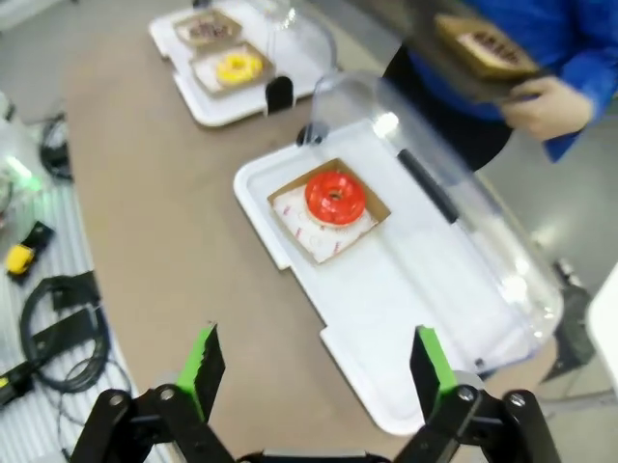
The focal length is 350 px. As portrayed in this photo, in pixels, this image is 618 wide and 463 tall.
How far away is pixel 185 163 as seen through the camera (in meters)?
0.559

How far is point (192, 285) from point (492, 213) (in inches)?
15.77

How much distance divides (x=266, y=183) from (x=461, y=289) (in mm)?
343

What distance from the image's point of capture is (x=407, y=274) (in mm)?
503

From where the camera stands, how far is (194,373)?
0.105 metres

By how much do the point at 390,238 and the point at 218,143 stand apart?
0.333 m

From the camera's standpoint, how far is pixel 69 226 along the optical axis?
64.6cm

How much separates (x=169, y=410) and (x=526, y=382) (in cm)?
55.4

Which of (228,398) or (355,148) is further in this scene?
(355,148)

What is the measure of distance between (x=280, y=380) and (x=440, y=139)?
371 mm

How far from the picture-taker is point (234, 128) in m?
0.600

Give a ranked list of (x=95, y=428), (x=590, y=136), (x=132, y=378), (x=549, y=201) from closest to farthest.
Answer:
(x=95, y=428)
(x=132, y=378)
(x=549, y=201)
(x=590, y=136)

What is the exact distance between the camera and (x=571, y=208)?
5.991 ft

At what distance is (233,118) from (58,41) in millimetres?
2871

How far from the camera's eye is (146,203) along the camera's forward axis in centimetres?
52.0

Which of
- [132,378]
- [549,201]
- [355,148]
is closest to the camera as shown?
[132,378]

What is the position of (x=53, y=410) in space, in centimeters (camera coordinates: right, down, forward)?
(-48.1, 32.3, 47.2)

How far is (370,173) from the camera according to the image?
0.574 meters

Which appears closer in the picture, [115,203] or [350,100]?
[350,100]

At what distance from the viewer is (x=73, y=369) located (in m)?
0.515

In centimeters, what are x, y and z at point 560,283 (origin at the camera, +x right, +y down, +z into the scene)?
(140.0, 24.8, 159.1)

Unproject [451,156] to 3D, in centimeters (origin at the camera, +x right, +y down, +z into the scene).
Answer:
(17.3, -10.0, 39.7)

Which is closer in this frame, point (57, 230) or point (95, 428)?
point (95, 428)
